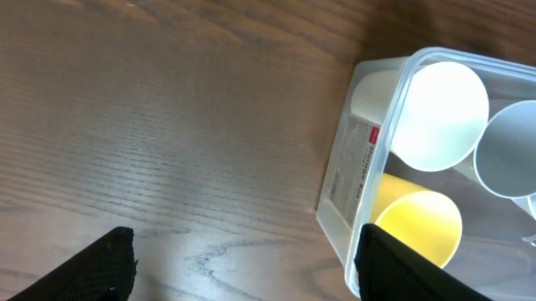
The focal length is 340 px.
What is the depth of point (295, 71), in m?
0.301
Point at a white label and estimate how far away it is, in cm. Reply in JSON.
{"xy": [361, 138], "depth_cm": 25.7}
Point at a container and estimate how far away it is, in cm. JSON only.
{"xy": [507, 263], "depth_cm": 38.2}
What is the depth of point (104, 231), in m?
0.309
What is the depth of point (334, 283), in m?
0.355
